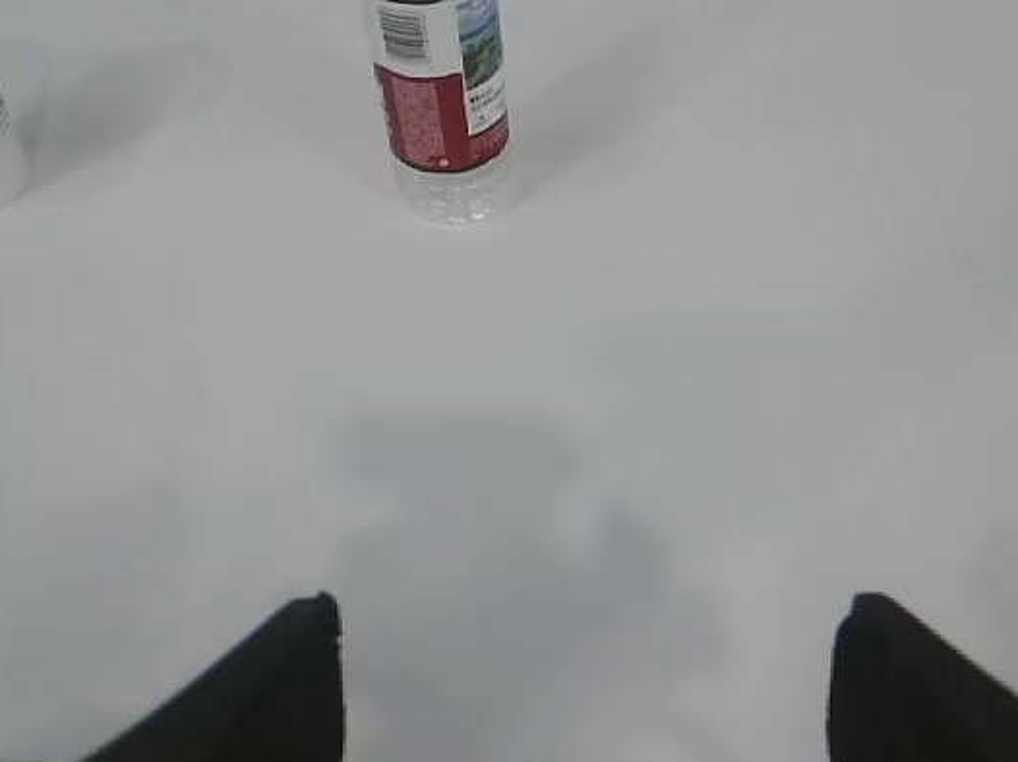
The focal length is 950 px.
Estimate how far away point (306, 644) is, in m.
0.102
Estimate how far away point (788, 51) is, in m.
0.609
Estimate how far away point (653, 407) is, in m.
0.429
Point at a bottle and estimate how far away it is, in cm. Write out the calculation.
Location: (440, 76)
Opposite edges: (385, 113), (505, 104)
Size in pixels = √((505 − 385)² + (113 − 104)²) = 120 px
Real size ≈ 5.8 cm
Depth = focal length × real size / size in pixels = 950 × 5.8 / 120 = 45.9 cm
